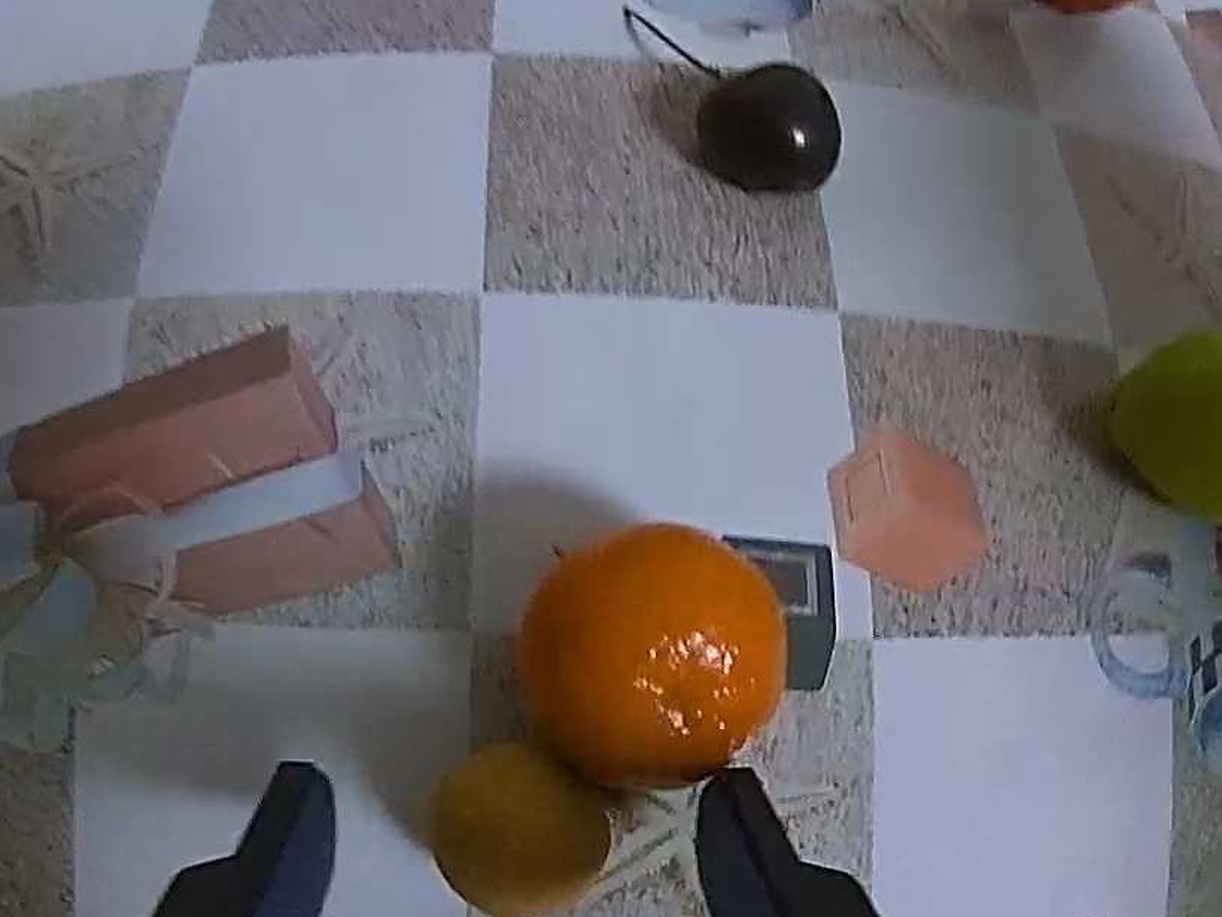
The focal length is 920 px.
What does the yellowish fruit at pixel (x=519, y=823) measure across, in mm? 26
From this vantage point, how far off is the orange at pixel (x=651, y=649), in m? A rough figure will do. 0.12
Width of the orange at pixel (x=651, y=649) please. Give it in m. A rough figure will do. 0.04
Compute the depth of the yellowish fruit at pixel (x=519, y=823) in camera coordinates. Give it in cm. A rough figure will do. 12
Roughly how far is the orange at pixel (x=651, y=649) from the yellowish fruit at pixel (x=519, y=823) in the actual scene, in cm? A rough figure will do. 3
